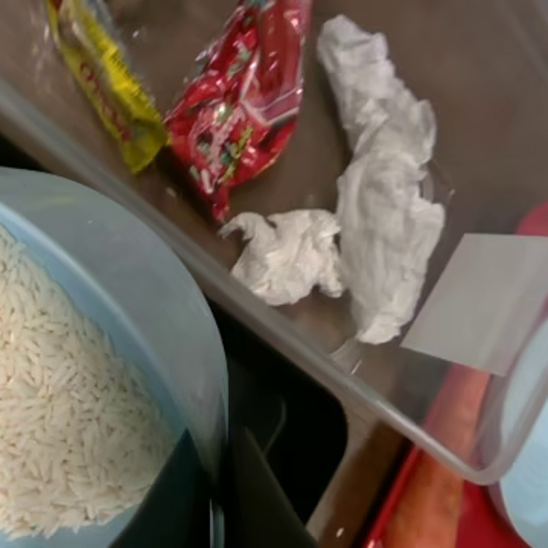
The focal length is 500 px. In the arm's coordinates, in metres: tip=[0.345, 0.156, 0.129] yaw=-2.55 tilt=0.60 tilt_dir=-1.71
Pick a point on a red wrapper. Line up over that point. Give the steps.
Red wrapper: pixel (232, 116)
Where the gripper would land: (177, 418)
Gap right in the picture ~ 0.063 m
Gap up in the picture ~ 0.106 m
Picture right, in the arm's axes = (cos(yaw), sin(yaw)) = (cos(-2.55), sin(-2.55)) = (-0.830, -0.558)
Picture up, in the arm's axes = (-sin(yaw), cos(yaw)) = (0.558, -0.830)
Move = gap right * picture right + gap up * picture up = 0.063 * (-0.830, -0.558) + 0.106 * (0.558, -0.830) = (0.007, -0.123) m
Target = tip + move = (0.345, 0.156) + (0.007, -0.123) = (0.352, 0.033) m
Length of the move = sqrt(0.007**2 + (-0.123)**2) = 0.123 m
Already lined up (within 0.02 m)? 0.123 >= 0.02, so no
